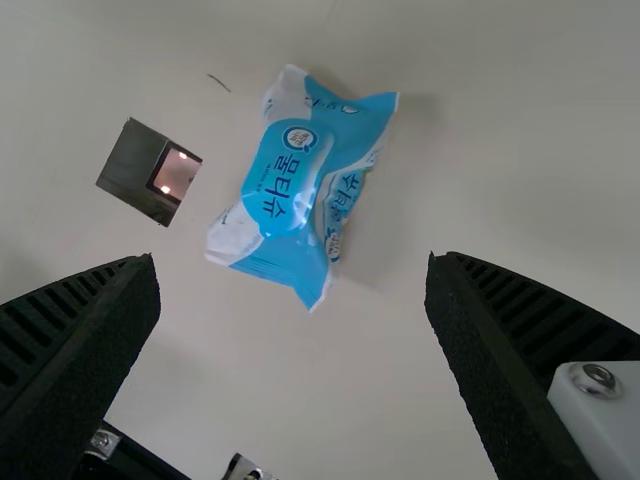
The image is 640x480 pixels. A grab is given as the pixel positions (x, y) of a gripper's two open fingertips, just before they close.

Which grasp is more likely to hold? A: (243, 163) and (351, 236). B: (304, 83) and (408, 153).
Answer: A

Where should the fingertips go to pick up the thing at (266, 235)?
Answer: [[238, 166], [359, 206]]

